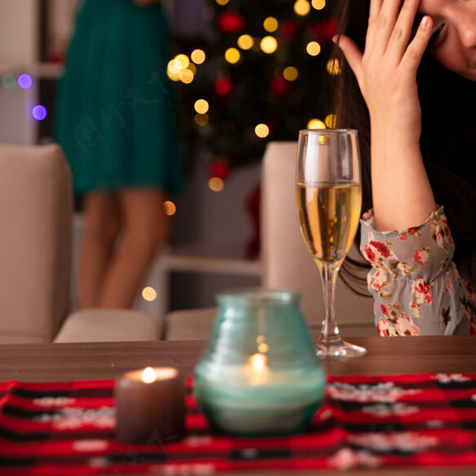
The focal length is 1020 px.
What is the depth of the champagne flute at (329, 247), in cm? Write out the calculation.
Edges: (327, 128), (334, 358)
Real span ≈ 21.1 cm
Span in pixels = sqrt((334 - 327)^2 + (358 - 128)^2) = 230 px
Distance = focal length * real span / span in pixels = 1020 * 21.1 / 230 = 93.6 cm
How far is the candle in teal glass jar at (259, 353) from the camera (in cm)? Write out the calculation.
Edges: (259, 291), (259, 435)
Real span ≈ 9.6 cm
Span in pixels = 435 - 291 = 144 px
Distance = focal length * real span / span in pixels = 1020 * 9.6 / 144 = 68.0 cm
